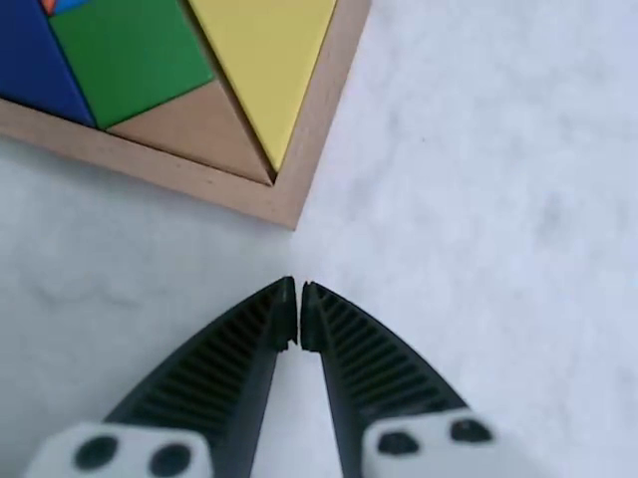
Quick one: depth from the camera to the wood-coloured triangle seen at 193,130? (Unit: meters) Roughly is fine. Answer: 0.13 m
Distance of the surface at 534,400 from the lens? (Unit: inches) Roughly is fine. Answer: 6 in
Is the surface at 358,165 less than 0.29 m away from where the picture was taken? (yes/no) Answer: yes
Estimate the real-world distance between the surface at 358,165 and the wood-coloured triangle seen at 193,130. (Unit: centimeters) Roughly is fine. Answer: 5 cm
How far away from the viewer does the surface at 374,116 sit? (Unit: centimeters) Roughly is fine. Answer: 14 cm
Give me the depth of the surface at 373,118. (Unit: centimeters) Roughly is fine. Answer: 14 cm
